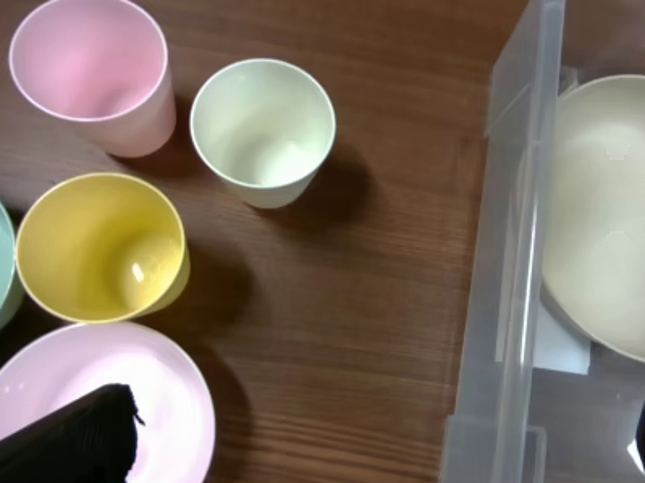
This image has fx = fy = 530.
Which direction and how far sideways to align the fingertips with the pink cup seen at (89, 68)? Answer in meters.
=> left 0.191
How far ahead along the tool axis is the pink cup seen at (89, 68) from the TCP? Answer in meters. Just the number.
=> 0.270
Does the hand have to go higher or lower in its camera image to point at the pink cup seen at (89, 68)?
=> up
